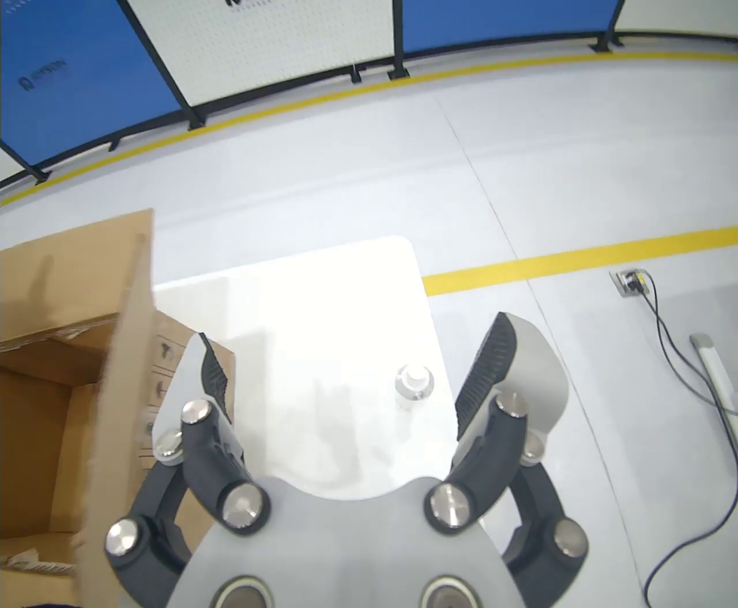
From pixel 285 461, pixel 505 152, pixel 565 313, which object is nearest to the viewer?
pixel 285 461

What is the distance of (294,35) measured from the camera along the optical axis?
1.618m

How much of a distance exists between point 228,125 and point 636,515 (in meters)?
2.685

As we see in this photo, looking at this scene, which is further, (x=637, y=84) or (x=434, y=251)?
(x=637, y=84)

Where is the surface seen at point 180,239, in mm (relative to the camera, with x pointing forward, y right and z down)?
(1397, -922, -323)

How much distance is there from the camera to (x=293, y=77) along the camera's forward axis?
1.815 m

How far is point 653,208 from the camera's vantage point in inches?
43.75

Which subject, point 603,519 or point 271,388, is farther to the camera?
point 603,519

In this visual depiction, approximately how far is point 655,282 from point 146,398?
1495mm

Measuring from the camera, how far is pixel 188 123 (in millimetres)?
1899

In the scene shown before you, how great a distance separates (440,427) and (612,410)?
2.727 ft

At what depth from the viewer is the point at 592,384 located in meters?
0.846

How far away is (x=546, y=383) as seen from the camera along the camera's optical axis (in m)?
0.076

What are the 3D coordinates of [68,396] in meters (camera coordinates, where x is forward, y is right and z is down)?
(0.423, -0.473, 0.150)

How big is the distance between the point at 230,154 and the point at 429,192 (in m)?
1.244

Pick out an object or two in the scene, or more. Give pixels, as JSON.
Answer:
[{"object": "clear bottle", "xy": [414, 387]}]

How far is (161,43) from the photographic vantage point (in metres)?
1.495

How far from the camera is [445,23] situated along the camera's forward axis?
62.84 inches
